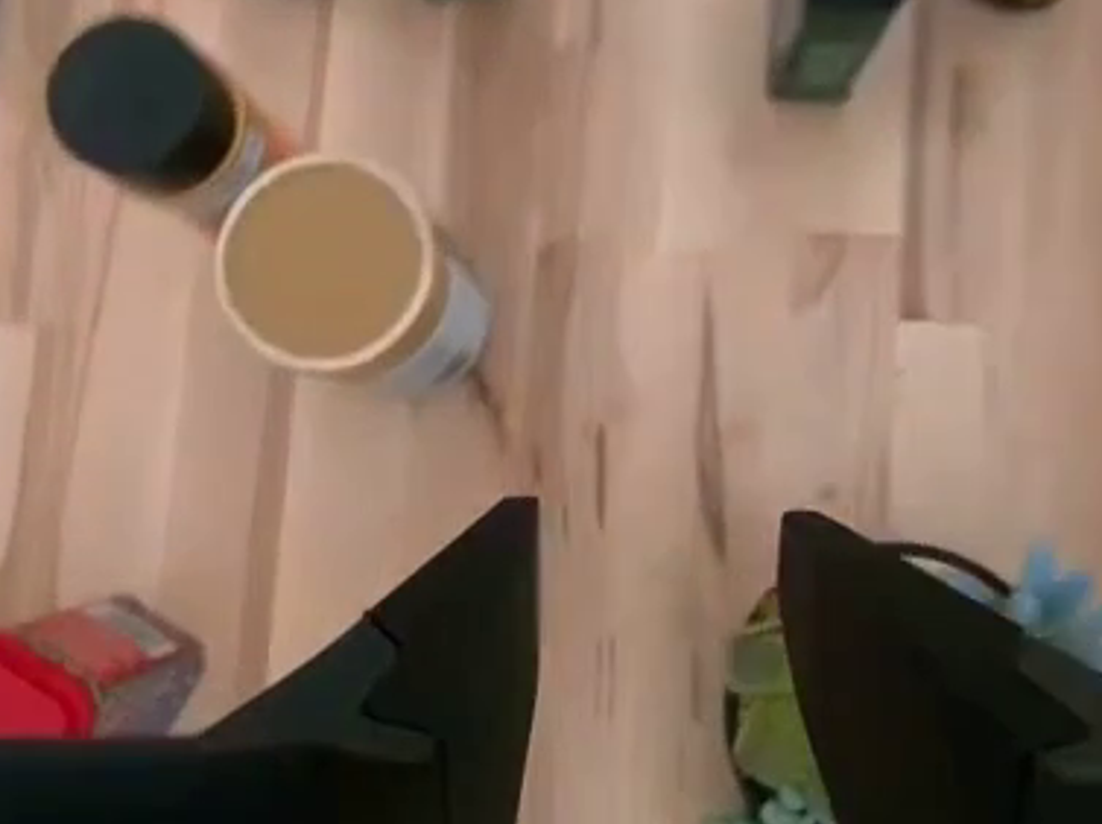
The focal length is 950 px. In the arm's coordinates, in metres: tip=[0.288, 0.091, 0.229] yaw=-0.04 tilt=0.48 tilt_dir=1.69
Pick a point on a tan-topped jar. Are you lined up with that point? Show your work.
Tan-topped jar: at (325, 264)
Spot straight below the gripper: (664, 511)
Offset right in the image ≈ -0.089 m
Offset up in the image ≈ 0.067 m
Image right, in the arm's axes = (cos(yaw), sin(yaw)) = (cos(-0.04), sin(-0.04)) = (0.999, -0.040)
Image up, in the arm's axes = (-sin(yaw), cos(yaw)) = (0.040, 0.999)
Move = offset right × image right + offset up × image up = -0.089 × (0.999, -0.040) + 0.067 × (0.040, 0.999) = (-0.086, 0.070) m
Target = tip + move = (0.288, 0.091) + (-0.086, 0.070) = (0.202, 0.161) m
Length of the move = √((-0.086)² + 0.070²) = 0.111 m
Lined up (within 0.02 m)? 0.111 ≥ 0.02, so no
